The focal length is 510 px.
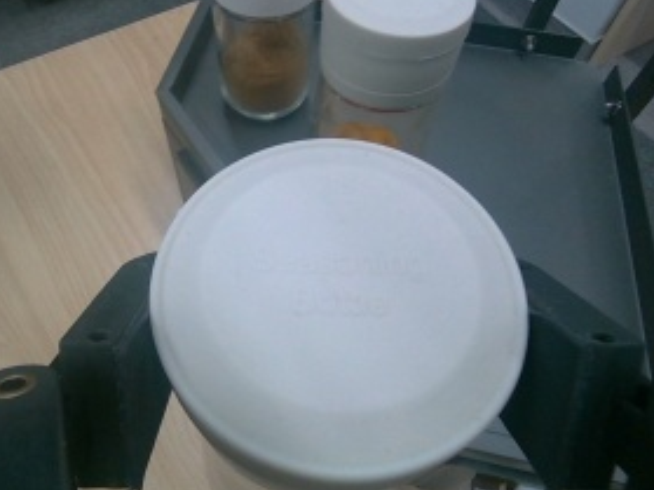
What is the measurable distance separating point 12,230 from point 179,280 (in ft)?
1.46

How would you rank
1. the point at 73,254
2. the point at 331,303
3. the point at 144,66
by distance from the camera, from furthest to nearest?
the point at 144,66
the point at 73,254
the point at 331,303

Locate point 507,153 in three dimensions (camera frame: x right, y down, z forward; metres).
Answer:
(0.131, -0.067, 0.391)

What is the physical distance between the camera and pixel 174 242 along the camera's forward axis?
77 millimetres

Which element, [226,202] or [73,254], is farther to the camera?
[73,254]

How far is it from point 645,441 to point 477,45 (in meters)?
0.44

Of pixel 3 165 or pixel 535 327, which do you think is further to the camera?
pixel 3 165

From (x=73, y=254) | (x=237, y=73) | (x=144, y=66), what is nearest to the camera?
(x=237, y=73)

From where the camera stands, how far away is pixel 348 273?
76mm

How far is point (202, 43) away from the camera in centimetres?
39.8

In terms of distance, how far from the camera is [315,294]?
0.242 ft

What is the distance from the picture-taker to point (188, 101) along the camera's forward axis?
0.37 m

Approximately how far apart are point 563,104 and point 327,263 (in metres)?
0.41

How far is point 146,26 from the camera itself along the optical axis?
2.023ft

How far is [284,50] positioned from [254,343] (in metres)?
0.30

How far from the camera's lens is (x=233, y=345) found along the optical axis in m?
0.07

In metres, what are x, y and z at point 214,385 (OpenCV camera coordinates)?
(-0.015, 0.018, 0.066)

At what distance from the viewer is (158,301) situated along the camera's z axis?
72 mm

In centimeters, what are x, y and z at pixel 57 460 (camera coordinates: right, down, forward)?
(-2.7, 2.2, 4.9)

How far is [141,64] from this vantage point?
1.887 ft

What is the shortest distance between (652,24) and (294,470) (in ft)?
7.07

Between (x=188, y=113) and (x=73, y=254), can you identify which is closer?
(x=188, y=113)

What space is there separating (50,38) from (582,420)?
1.75 meters
